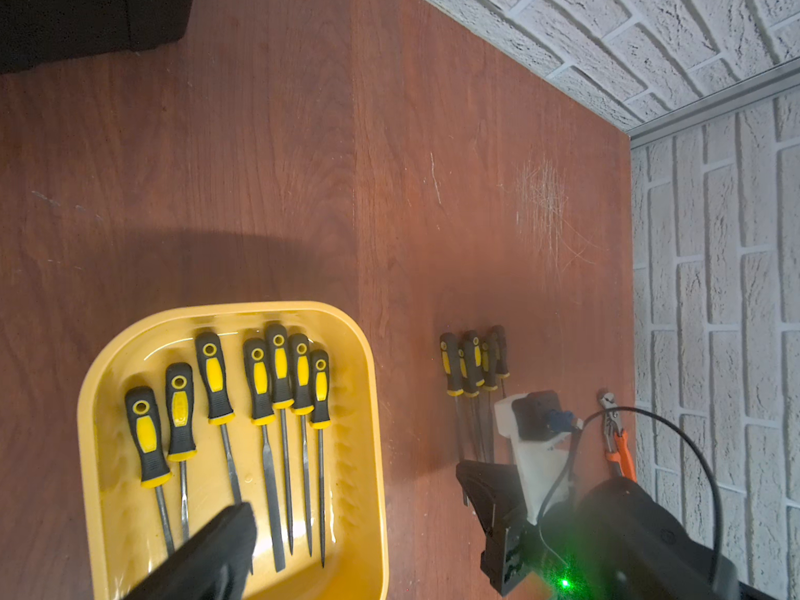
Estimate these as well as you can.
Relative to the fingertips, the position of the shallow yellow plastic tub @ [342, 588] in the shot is lower.
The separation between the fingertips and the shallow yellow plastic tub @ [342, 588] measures 257 mm.
